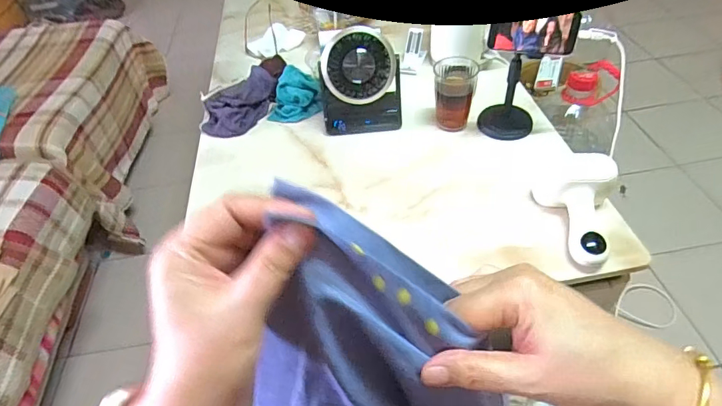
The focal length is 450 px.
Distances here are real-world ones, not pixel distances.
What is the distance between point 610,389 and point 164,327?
231 mm

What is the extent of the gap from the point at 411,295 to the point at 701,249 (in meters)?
1.411

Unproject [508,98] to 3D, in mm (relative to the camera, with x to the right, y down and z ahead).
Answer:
(297, -210, 902)

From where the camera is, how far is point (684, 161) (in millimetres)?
1542

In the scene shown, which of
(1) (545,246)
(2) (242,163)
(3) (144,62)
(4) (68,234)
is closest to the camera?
(1) (545,246)

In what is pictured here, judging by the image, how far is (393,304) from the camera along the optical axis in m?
0.249

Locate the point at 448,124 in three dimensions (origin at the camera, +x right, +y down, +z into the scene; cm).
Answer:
(18.1, -16.2, 92.8)

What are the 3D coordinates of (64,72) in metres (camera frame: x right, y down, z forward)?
(-0.912, -0.401, 1.380)

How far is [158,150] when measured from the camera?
68.19 inches

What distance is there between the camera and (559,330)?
0.236 m

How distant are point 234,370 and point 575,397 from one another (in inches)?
6.95

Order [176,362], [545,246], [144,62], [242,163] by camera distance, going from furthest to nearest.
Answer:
[144,62] → [242,163] → [545,246] → [176,362]

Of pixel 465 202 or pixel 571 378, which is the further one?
pixel 465 202

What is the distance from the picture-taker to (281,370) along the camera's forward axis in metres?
0.318

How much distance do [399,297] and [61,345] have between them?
1.165m

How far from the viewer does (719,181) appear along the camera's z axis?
4.893ft

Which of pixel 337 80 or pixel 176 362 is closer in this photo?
pixel 176 362

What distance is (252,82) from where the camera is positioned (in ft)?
3.379

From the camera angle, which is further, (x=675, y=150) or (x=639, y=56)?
(x=639, y=56)

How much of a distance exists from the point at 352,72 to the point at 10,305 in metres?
0.787

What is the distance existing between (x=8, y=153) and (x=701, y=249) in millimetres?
1872

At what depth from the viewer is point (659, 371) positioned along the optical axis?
0.229 meters

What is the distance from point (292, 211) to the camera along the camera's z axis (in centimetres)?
23.5
